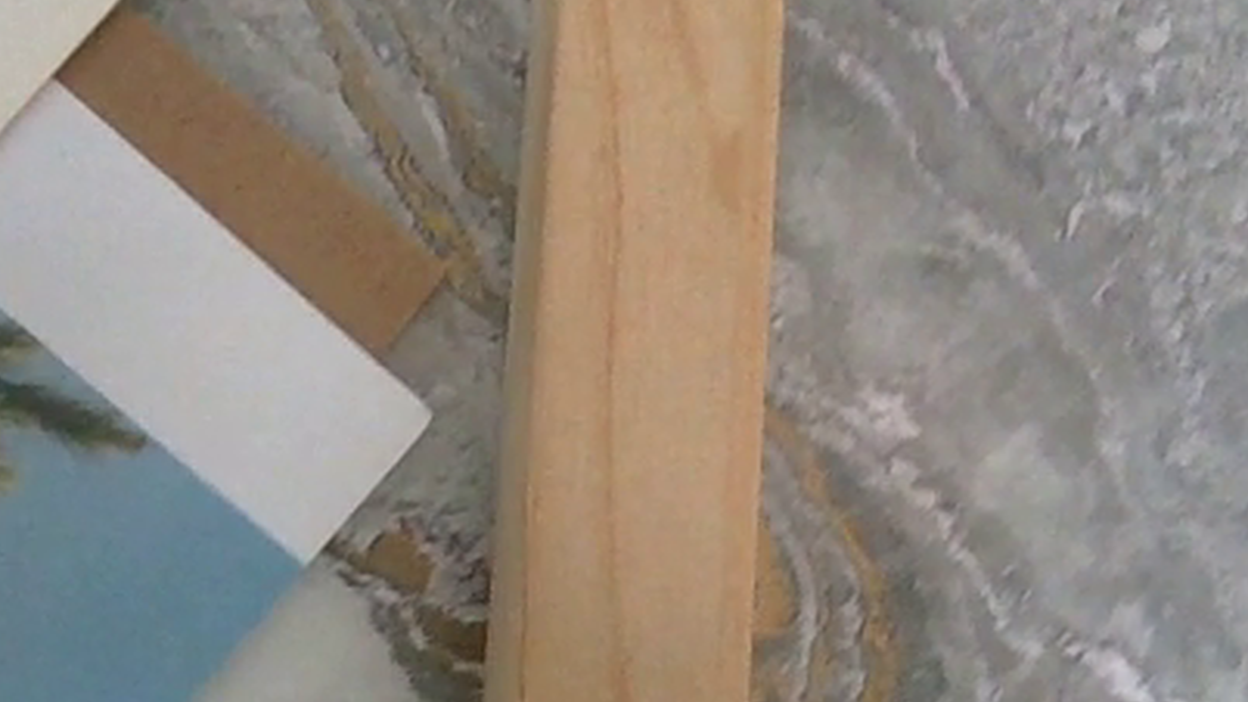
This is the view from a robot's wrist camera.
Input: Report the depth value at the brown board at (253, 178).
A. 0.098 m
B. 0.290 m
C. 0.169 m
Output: A
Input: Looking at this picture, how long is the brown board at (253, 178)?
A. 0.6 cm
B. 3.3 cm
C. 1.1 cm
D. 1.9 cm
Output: B
